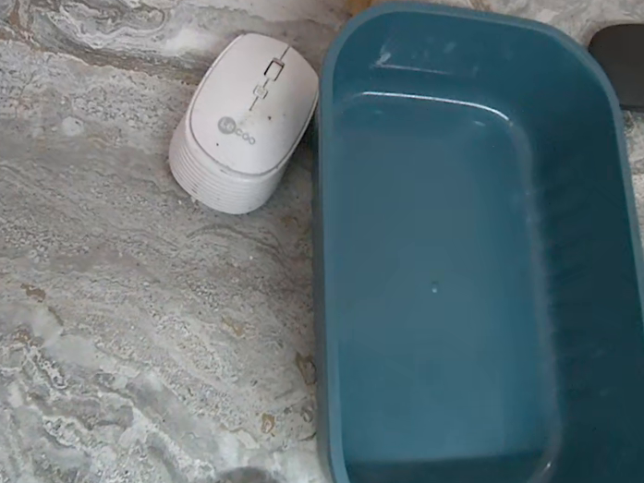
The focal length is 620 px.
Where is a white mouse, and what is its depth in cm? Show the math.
Pixel: (255, 99)
Endpoints: (202, 203), (284, 43)
Apparent span = √((284 − 202)² + (203 − 43)²) = 180 px
True span ≈ 9.2 cm
Depth = focal length × true span / apparent span = 620 × 9.2 / 180 = 31.7 cm
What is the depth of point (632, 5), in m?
0.427
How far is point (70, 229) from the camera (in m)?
0.302
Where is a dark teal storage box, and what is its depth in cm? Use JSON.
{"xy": [489, 368], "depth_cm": 33.7}
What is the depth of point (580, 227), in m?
0.337
